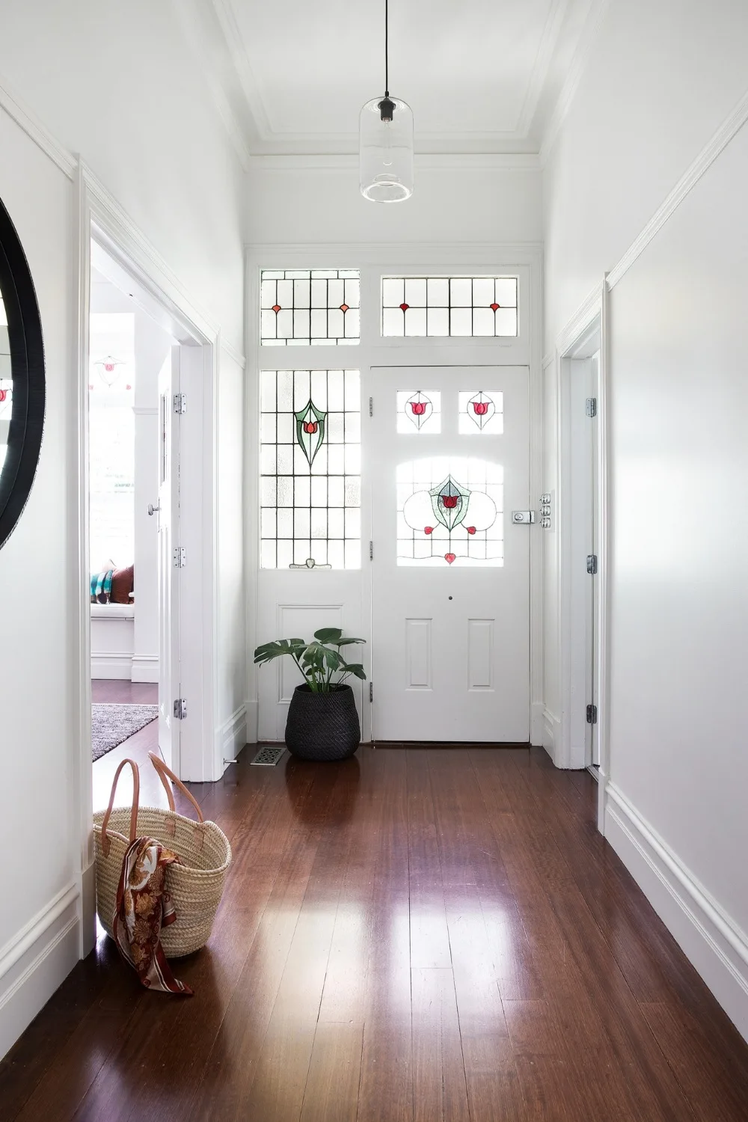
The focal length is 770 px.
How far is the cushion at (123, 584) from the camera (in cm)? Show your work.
Opposite edges: (126, 567), (124, 604)
Real size ≈ 31.1 cm
Size in pixels = sqrt((126 - 124)^2 + (604 - 567)^2) = 37 px
Distance from the camera = focal length * real size / size in pixels = 770 * 31.1 / 37 = 647.2 cm
